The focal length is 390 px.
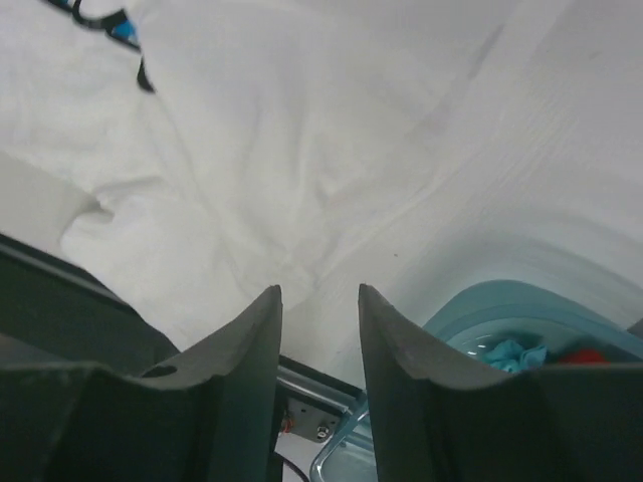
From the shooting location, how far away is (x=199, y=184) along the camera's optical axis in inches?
13.10

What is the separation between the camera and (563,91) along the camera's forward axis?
25.5cm

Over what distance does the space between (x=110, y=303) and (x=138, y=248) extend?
0.101m

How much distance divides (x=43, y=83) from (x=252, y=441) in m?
0.342

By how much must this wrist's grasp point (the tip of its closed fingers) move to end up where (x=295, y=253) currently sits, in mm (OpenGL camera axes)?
(-23, 11, -210)

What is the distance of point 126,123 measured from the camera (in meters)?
0.311

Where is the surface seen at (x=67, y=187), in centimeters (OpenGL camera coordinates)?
(-23.4, 5.4, -35.7)

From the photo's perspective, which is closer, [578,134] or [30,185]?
[578,134]

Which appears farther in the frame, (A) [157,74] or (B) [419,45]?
(A) [157,74]

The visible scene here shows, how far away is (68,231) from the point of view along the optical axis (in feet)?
1.269

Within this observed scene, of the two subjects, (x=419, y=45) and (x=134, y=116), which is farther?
(x=134, y=116)

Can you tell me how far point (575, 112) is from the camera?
26.1 centimetres

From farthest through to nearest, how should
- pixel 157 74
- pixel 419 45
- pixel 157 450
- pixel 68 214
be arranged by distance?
pixel 68 214 → pixel 157 74 → pixel 419 45 → pixel 157 450

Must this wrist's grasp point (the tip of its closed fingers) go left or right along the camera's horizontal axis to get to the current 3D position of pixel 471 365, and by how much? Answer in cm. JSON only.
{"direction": "right", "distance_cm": 3.0}

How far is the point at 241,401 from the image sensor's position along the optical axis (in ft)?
0.248

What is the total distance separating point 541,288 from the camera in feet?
1.054

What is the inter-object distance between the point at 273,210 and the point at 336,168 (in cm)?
6.7

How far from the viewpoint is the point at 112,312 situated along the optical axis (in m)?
0.445

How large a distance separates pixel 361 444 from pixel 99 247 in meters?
0.392

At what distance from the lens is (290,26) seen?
0.841 ft

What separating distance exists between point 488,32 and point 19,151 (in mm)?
388

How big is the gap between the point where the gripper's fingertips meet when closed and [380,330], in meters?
0.055

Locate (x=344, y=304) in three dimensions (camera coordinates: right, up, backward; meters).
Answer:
(0.021, -0.058, -0.388)

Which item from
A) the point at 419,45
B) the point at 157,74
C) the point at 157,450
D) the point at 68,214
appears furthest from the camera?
the point at 68,214

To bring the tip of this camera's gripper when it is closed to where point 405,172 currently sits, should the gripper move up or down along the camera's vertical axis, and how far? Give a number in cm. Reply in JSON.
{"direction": "up", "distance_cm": 7.5}

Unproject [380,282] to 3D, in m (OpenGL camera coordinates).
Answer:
(0.054, -0.034, -0.367)

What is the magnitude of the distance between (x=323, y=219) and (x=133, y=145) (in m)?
0.168
